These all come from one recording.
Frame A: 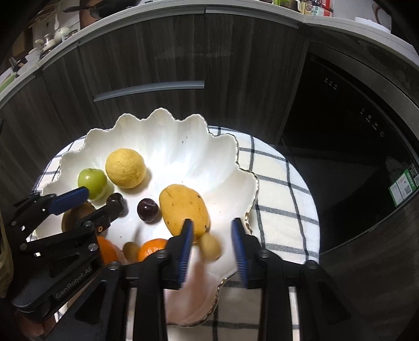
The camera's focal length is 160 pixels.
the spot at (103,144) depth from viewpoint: 21.5 cm
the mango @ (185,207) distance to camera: 16.2 cm
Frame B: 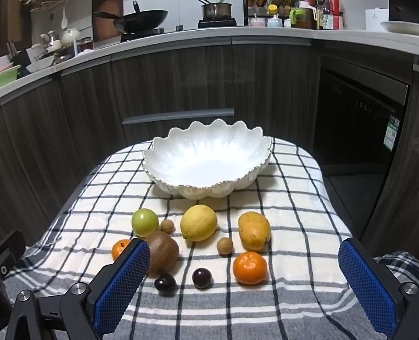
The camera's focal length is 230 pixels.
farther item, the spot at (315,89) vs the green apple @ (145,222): the spot at (315,89)
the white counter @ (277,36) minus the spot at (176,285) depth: 55.5 cm
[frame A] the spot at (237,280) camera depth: 15.7 cm
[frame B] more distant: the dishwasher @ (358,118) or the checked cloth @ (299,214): the dishwasher
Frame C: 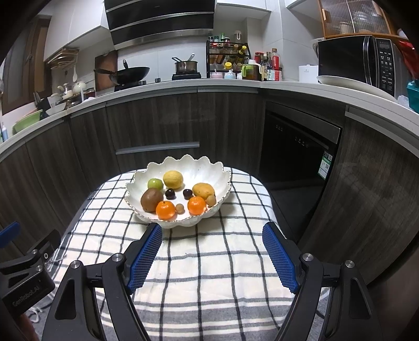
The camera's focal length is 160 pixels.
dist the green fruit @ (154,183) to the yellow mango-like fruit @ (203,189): 14.2 cm
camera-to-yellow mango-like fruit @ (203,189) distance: 41.9 cm
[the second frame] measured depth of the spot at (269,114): 105.5 cm
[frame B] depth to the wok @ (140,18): 99.3 cm
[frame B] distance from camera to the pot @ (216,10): 100.3 cm
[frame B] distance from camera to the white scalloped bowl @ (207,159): 57.6 cm
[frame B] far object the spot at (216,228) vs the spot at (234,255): the spot at (216,228)
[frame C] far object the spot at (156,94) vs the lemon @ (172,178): the spot at (156,94)
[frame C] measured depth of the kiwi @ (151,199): 38.1 cm
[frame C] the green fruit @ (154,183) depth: 43.7 cm
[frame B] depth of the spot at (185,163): 56.6 cm
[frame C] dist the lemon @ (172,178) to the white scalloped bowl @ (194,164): 10.4 cm
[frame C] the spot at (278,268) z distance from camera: 8.2 cm
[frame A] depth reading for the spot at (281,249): 17.7 cm
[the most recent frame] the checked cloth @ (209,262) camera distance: 28.9 cm
